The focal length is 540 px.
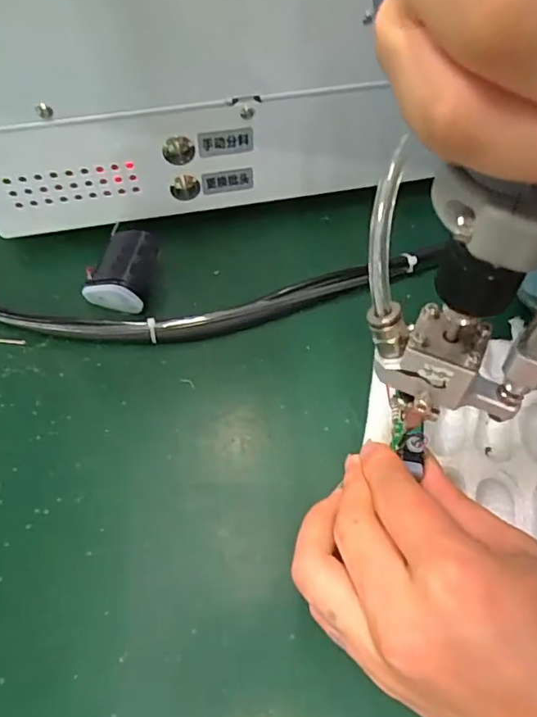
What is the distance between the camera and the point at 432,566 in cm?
16.4

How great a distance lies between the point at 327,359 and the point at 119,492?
0.129 metres

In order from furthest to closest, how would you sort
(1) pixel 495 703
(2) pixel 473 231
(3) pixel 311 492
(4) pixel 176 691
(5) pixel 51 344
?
(5) pixel 51 344 > (3) pixel 311 492 > (4) pixel 176 691 > (1) pixel 495 703 > (2) pixel 473 231

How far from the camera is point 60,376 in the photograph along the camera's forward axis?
29.4 centimetres

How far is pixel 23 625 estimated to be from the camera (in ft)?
0.746

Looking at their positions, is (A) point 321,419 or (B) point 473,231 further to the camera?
(A) point 321,419

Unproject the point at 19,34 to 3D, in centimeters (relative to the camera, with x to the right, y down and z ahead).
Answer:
(-13.6, -17.6, 31.1)

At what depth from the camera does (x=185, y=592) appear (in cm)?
23.5

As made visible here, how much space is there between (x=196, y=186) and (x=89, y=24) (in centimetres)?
10.3

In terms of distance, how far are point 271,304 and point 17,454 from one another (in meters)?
0.153

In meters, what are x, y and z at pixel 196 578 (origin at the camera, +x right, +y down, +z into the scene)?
(-0.032, 0.099, 0.239)

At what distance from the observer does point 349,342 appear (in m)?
0.303

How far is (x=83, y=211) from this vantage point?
1.057 feet

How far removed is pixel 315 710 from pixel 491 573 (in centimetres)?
10.5

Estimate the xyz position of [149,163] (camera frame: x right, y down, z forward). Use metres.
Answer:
(-0.065, -0.105, 0.305)

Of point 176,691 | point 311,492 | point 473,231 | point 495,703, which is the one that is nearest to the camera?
point 473,231

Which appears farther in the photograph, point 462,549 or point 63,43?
point 63,43

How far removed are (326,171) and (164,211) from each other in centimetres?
10.0

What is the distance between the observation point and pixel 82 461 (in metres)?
0.268

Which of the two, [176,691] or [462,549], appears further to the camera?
[176,691]

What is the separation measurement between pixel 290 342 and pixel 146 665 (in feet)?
0.572

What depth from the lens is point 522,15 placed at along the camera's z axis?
0.283 ft

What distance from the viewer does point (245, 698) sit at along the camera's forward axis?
21.2 centimetres
